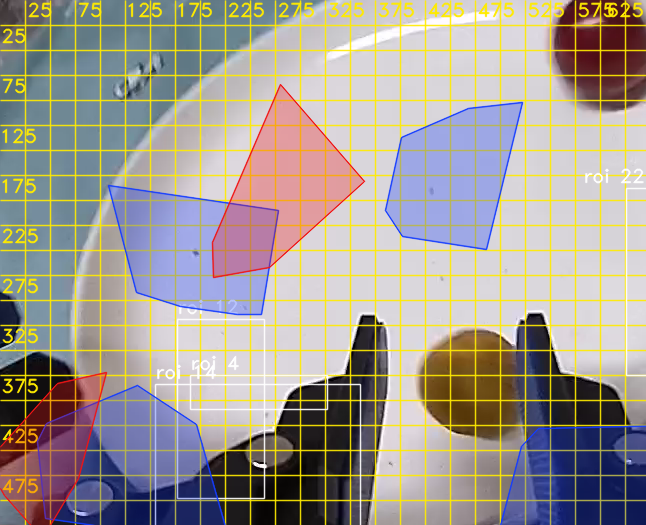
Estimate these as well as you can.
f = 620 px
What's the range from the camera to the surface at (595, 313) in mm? 165 millimetres
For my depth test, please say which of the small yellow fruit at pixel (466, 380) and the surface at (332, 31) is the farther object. The surface at (332, 31)
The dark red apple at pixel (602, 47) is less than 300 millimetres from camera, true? Yes
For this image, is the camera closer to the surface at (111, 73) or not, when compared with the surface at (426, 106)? No
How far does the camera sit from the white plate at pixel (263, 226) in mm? 254 millimetres
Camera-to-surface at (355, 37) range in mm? 284 millimetres
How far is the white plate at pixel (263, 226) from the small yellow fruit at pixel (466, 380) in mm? 130 millimetres
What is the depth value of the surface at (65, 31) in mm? 578 millimetres
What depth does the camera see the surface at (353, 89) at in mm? 277 millimetres
